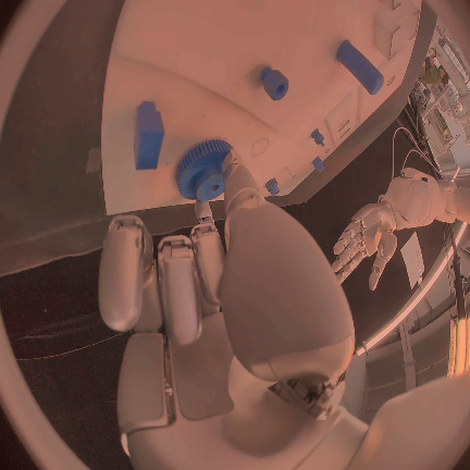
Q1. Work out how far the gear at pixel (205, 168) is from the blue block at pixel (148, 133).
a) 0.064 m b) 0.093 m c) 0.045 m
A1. a

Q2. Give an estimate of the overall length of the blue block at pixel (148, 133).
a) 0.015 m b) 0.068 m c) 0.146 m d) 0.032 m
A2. d

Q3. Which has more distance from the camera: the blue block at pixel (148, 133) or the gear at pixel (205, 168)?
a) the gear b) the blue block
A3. a

